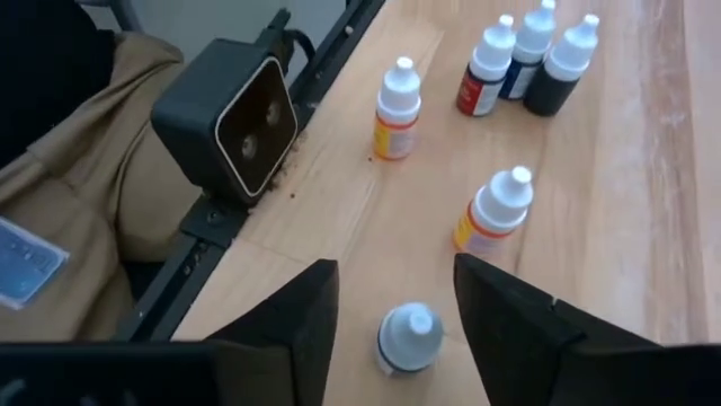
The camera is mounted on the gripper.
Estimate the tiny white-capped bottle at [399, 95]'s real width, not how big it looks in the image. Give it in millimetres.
18 mm

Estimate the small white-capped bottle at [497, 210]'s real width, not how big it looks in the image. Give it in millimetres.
17 mm

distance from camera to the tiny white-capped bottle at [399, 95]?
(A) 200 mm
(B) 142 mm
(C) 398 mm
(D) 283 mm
B

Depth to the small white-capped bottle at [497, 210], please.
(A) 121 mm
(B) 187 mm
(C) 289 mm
A

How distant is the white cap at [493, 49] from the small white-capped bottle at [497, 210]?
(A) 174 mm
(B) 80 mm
B

